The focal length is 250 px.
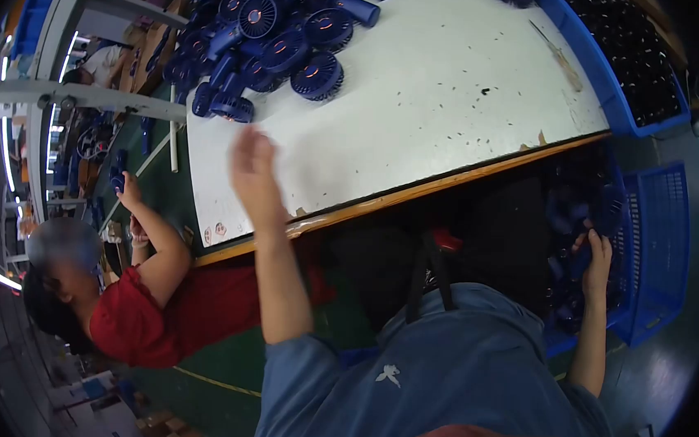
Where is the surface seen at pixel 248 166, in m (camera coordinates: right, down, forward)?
(-0.125, -0.066, 0.293)

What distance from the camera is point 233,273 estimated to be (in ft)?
2.22

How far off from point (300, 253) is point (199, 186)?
55.5 centimetres

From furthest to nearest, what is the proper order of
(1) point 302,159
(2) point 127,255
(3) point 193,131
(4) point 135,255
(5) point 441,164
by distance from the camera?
(2) point 127,255
(4) point 135,255
(3) point 193,131
(1) point 302,159
(5) point 441,164

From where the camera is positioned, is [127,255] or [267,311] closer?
[267,311]

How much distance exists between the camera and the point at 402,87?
13.66 inches

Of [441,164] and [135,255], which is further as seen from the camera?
[135,255]

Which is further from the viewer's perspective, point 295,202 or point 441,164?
point 295,202

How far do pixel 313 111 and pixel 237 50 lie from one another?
9.10 inches

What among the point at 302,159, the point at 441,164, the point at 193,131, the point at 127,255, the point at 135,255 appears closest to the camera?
the point at 441,164

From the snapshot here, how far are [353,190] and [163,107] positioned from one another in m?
0.56

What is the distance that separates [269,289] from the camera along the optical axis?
348 millimetres

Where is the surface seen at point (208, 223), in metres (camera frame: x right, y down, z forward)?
(-0.321, 0.011, 0.517)

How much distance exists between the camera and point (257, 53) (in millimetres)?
370

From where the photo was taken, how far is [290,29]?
1.177 feet

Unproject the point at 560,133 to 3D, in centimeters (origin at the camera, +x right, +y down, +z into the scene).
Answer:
(31.6, -12.6, 26.3)

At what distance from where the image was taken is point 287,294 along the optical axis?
35.6 centimetres

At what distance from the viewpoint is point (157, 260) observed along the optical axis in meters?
0.48

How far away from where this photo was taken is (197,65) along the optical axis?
0.47 meters

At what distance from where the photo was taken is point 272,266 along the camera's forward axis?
0.33 meters

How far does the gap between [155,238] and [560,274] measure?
1177 millimetres

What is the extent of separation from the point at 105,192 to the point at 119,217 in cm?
45.1

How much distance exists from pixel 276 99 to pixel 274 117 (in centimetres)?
3.8
